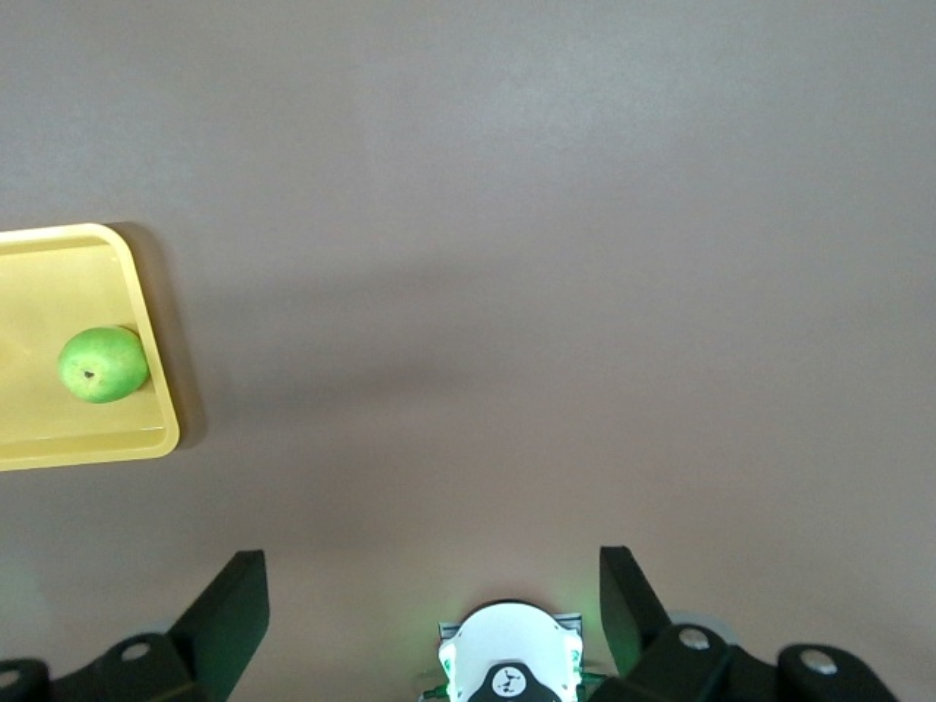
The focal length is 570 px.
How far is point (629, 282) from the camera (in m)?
0.602
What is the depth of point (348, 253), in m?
0.598
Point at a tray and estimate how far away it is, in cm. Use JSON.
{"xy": [69, 281], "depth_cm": 60.4}
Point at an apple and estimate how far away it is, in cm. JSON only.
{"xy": [103, 364], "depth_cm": 57.1}
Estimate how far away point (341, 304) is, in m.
0.615
